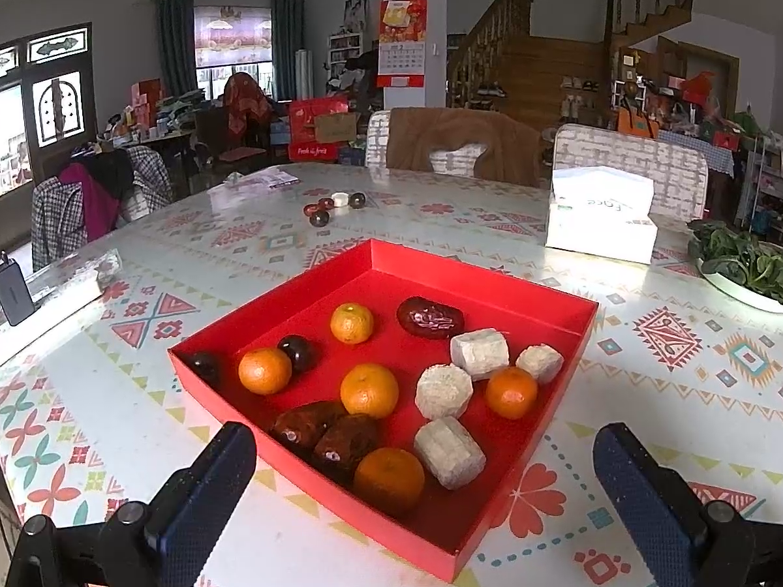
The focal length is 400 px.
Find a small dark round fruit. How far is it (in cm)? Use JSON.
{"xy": [295, 346], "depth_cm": 26.6}
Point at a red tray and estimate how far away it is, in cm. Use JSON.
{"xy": [378, 276], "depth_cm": 39.8}
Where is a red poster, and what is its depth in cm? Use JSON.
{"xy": [403, 16], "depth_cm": 213.5}
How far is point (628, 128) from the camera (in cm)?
212.6
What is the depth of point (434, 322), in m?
0.296
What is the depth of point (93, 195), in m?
0.743
